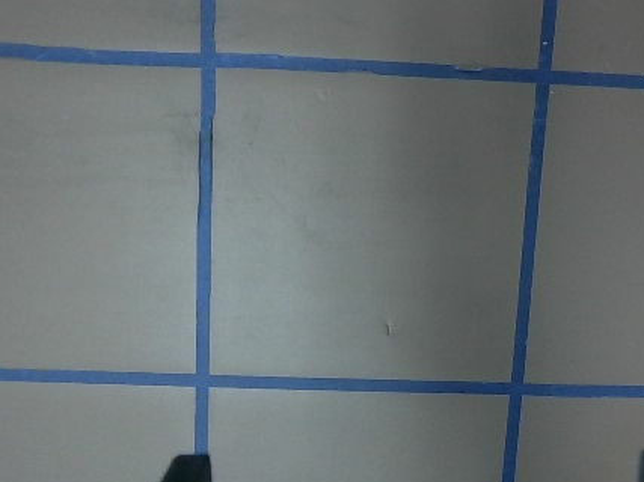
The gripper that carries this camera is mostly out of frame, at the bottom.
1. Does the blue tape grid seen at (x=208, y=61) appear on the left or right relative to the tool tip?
Left
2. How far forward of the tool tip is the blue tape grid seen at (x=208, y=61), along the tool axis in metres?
0.348 m
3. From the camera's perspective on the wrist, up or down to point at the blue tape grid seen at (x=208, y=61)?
Up
